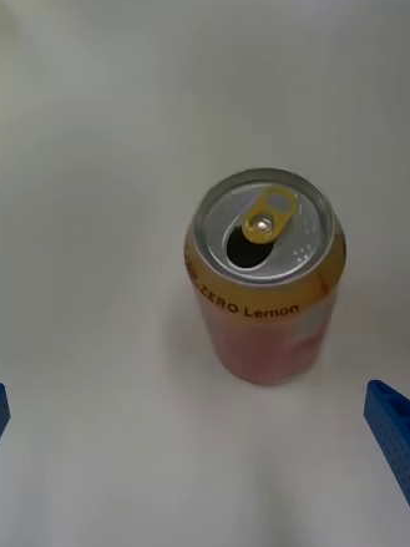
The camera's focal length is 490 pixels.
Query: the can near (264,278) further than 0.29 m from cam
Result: no
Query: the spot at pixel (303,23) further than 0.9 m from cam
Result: no
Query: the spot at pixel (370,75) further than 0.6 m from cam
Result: no
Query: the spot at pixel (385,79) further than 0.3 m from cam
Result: yes
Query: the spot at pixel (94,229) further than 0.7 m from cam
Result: no
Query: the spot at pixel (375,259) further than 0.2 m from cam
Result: yes
